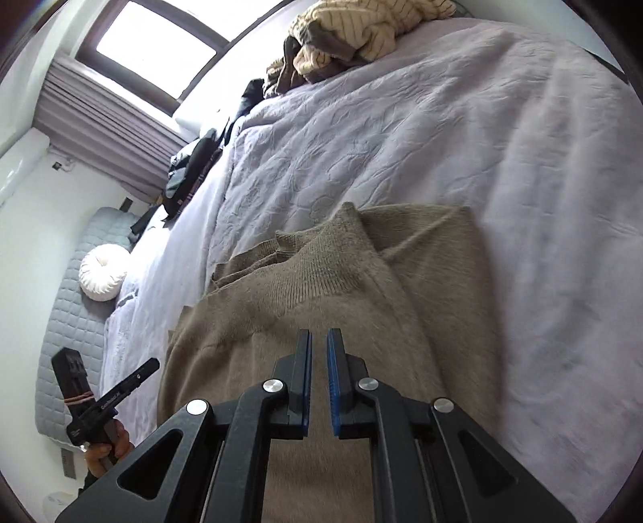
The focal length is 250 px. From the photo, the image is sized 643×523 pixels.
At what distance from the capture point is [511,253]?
12.4 cm

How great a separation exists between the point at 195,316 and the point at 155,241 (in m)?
0.749

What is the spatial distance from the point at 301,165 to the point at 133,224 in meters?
1.708

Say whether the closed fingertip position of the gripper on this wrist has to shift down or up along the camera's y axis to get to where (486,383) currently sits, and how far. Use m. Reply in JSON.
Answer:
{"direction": "down", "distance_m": 0.024}

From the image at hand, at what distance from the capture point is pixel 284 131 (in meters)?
0.405

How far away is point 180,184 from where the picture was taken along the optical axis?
69.6cm

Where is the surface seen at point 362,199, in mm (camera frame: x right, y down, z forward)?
(46, -73, 228)

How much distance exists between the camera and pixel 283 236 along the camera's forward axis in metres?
0.280

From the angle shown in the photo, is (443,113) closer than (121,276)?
Yes

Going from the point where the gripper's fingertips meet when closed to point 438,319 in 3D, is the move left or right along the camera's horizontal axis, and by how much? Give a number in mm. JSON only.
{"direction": "right", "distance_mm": 78}

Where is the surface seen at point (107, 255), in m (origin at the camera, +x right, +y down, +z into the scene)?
(-1.255, -0.119, 1.110)

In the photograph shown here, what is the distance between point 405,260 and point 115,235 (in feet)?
5.998

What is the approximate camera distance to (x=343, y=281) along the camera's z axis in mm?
191

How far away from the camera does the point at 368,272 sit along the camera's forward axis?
0.180 metres

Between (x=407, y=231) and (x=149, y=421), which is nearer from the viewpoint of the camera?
(x=407, y=231)

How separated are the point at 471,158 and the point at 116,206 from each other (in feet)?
8.038

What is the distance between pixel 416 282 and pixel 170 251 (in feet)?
2.074

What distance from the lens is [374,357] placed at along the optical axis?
0.484 feet

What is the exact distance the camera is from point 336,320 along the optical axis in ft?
0.580

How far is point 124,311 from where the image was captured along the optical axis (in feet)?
2.915

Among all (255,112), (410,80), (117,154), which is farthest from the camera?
(117,154)

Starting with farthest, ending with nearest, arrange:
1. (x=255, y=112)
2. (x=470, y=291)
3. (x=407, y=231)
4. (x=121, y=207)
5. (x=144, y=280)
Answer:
(x=121, y=207)
(x=144, y=280)
(x=255, y=112)
(x=407, y=231)
(x=470, y=291)

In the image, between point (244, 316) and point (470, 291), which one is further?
point (244, 316)

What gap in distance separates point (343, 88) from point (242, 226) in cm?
28.6

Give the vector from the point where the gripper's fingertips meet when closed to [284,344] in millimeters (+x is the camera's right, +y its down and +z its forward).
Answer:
(-27, 22, 74)

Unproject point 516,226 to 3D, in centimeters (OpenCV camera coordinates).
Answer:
(13.7, -3.3, 12.5)

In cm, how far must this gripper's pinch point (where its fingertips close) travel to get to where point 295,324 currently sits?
5.8
